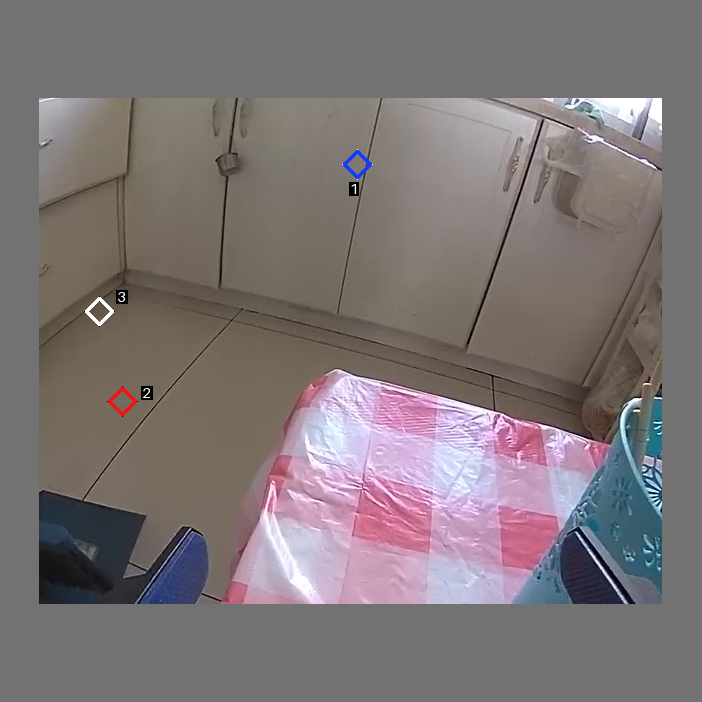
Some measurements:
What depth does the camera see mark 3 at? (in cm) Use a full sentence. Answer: From the lens, mark 3 is about 121.6 cm away.
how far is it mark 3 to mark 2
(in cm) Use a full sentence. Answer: From mark 3 to mark 2 it is 45.4 cm.
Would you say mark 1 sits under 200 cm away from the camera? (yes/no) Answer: Yes
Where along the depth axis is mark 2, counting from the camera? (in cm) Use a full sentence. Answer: The estimated depth of mark 2 from the camera is 92.8 cm.
